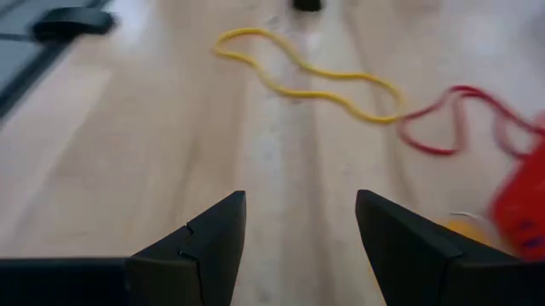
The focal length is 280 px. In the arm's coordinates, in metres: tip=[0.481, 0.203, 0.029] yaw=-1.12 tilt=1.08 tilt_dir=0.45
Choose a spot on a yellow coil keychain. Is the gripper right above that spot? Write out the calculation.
Yellow coil keychain: at (247, 31)
Spot straight below the gripper: (296, 231)
Gap right in the picture ≈ -0.034 m
Gap up in the picture ≈ 0.178 m
Picture right, in the arm's axes = (cos(yaw), sin(yaw)) = (cos(-1.12), sin(-1.12)) = (0.436, -0.900)
Picture up, in the arm's axes = (-sin(yaw), cos(yaw)) = (0.900, 0.436)
Move = gap right × picture right + gap up × picture up = -0.034 × (0.436, -0.900) + 0.178 × (0.900, 0.436) = (0.145, 0.108) m
Target = tip + move = (0.481, 0.203) + (0.145, 0.108) = (0.626, 0.311) m
Length of the move = √(0.145² + 0.108²) = 0.181 m
Lined up (within 0.02 m)? 0.181 ≥ 0.02, so no
